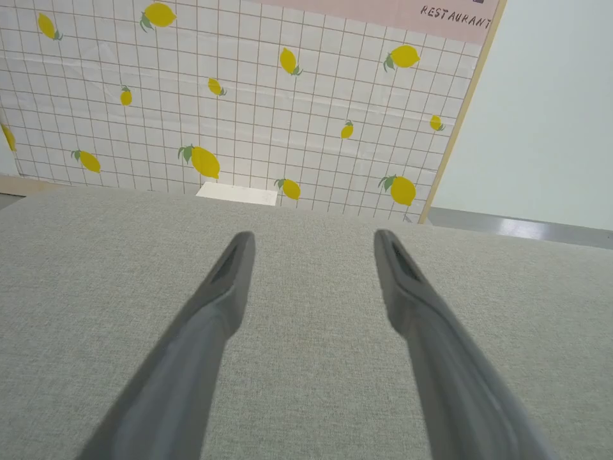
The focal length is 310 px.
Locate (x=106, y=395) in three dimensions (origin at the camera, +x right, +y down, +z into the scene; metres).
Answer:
(-0.122, 0.101, 0.186)

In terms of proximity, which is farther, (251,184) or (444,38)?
(251,184)

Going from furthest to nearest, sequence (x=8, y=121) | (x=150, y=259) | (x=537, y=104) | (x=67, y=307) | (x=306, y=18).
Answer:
1. (x=537, y=104)
2. (x=8, y=121)
3. (x=306, y=18)
4. (x=150, y=259)
5. (x=67, y=307)

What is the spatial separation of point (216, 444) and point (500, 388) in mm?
168

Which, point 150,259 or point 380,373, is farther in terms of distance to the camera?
point 150,259

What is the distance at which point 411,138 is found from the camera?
856mm

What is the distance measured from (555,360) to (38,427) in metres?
0.369

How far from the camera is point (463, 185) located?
112.1cm

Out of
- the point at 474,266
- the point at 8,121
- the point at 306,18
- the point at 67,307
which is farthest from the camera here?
the point at 8,121

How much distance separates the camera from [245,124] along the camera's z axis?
83.5 centimetres

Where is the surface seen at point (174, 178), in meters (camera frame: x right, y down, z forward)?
(-0.400, -0.156, 0.925)

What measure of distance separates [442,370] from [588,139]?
1.367m

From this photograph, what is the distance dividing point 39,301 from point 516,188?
1335 millimetres

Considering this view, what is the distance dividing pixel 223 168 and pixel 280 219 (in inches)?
22.45

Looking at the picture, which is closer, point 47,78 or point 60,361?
point 60,361

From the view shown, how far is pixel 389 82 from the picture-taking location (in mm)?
780

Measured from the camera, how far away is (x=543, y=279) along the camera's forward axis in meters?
0.361

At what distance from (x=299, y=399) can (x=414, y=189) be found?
0.839 metres

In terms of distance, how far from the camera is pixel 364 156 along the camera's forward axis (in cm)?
88.4

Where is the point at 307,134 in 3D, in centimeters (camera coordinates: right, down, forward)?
(0.1, -26.4, 84.9)

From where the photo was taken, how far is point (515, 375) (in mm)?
240

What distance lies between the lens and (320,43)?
73.1 centimetres

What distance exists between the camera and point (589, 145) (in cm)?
103.6
